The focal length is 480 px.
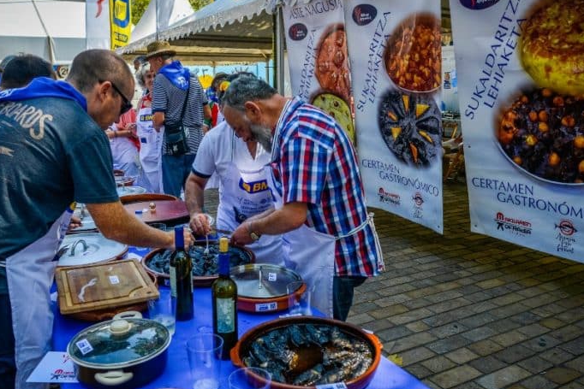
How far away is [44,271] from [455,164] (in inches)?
337

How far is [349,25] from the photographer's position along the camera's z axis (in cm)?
498

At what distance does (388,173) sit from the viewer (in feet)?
16.6

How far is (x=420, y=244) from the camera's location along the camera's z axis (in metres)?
6.04

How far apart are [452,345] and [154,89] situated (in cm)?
421

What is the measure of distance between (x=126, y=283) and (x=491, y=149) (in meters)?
2.96

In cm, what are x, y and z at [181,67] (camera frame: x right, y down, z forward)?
(-132, -151, 571)

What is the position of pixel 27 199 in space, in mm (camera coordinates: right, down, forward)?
(-941, 19, 1675)

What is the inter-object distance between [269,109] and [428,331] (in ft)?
8.05

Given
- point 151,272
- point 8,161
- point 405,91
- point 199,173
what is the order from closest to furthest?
point 8,161
point 151,272
point 199,173
point 405,91

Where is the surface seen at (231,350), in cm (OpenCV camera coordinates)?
(-21, 54, 163)

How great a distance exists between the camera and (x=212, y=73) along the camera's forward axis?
2150 centimetres

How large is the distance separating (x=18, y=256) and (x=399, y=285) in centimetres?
377

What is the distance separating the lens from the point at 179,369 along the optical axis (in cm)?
164

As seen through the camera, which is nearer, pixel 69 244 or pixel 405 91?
pixel 69 244

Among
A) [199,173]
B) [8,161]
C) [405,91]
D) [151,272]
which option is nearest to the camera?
[8,161]

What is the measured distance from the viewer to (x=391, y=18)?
4.52 m

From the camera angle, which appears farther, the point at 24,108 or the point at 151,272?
the point at 151,272

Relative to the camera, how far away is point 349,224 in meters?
2.34

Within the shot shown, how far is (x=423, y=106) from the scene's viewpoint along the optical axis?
4429 mm

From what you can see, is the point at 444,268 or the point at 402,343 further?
the point at 444,268

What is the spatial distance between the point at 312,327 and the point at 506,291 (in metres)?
3.47

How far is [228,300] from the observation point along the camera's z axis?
1707 millimetres
